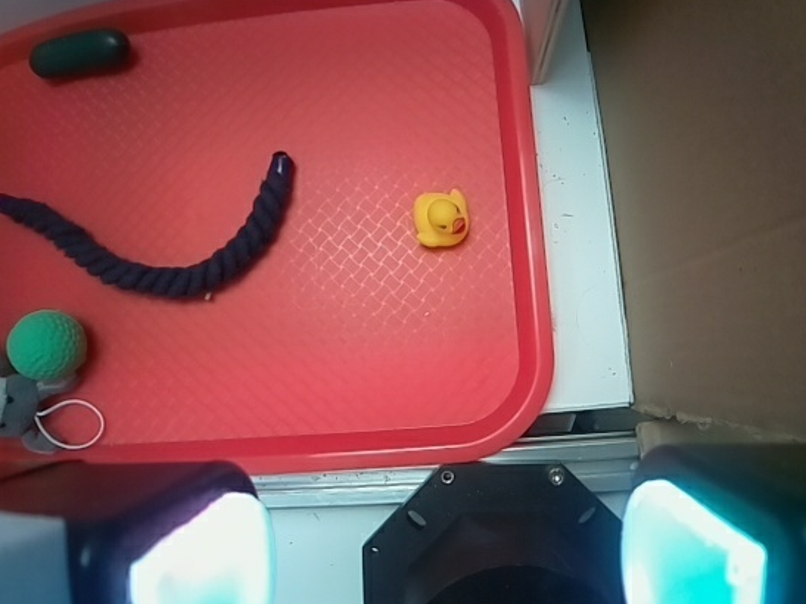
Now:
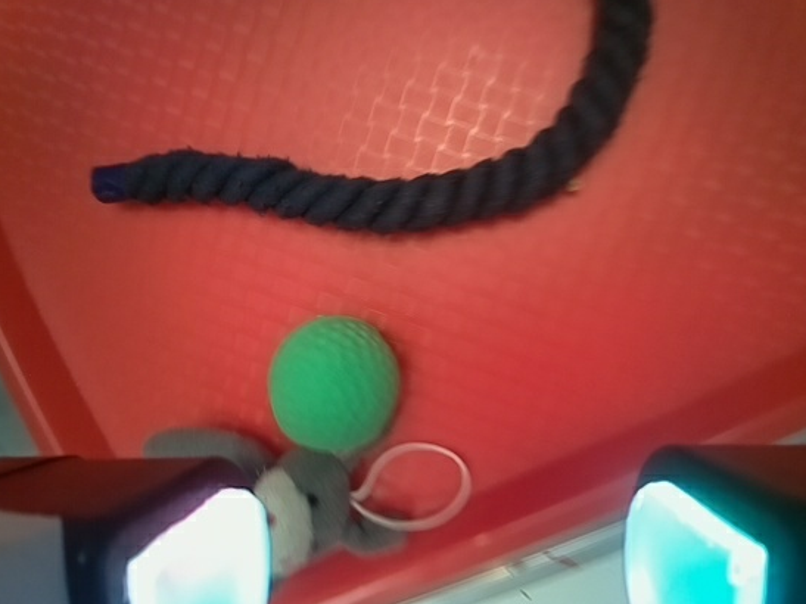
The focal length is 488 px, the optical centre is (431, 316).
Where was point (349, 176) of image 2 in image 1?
[107, 249]
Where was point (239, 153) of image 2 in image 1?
[66, 216]
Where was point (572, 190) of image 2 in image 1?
[210, 300]
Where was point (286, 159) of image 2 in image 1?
[84, 229]
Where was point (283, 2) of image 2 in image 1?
[124, 151]
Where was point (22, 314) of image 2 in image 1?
out of view
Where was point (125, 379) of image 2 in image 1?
out of view
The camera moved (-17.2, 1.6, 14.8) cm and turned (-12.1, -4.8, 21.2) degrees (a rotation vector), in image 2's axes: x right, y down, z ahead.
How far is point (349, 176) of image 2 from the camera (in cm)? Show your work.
Same point in image 1: (107, 249)
Lens distortion: too large to triangulate
Depth by eye ≈ 17.9 cm
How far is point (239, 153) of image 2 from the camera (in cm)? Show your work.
Same point in image 1: (66, 216)
Lens distortion: too large to triangulate
Depth by eye ≈ 18.4 cm
